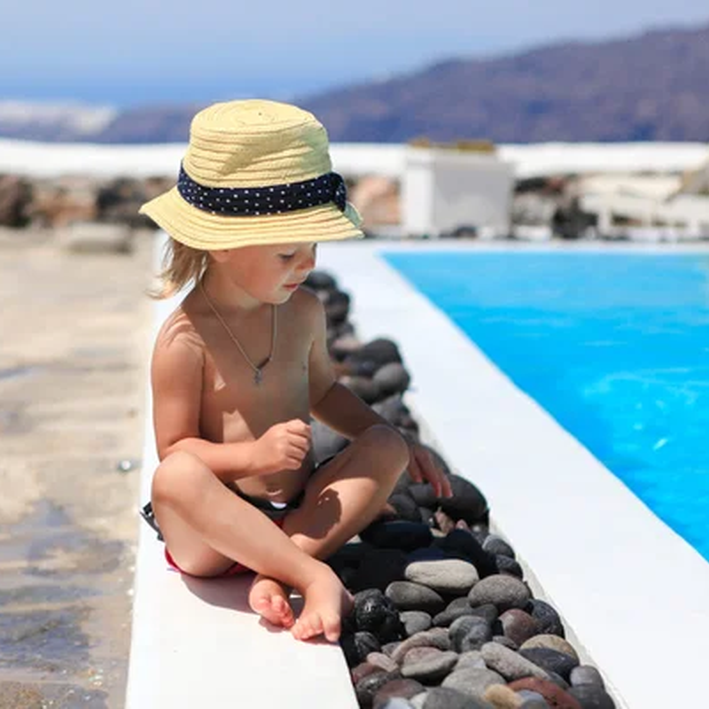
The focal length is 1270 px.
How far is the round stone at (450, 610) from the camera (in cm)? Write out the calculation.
Endpoints: (432, 623), (469, 603)
Physical size ≈ 8.8 cm
Apparent size = √((469 − 432)² + (623 − 603)²) = 42 px
Distance from the camera = focal length × physical size / apparent size = 1270 × 8.8 / 42 = 266.1 cm
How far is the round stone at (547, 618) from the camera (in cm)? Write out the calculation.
Endpoints: (533, 599), (563, 637)
Physical size ≈ 9.9 cm
Apparent size = √((563 − 533)² + (637 − 599)²) = 48 px
Distance from the camera = focal length × physical size / apparent size = 1270 × 9.9 / 48 = 261.9 cm
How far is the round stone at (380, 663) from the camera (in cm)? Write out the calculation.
Endpoints: (367, 655), (398, 667)
Physical size ≈ 6.4 cm
Apparent size = √((398 − 367)² + (667 − 655)²) = 33 px
Distance from the camera = focal length × physical size / apparent size = 1270 × 6.4 / 33 = 246.3 cm
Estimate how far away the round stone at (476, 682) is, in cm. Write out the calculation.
Endpoints: (440, 685), (504, 682)
Physical size ≈ 11.3 cm
Apparent size = √((504 − 440)² + (685 − 682)²) = 64 px
Distance from the camera = focal length × physical size / apparent size = 1270 × 11.3 / 64 = 224.2 cm
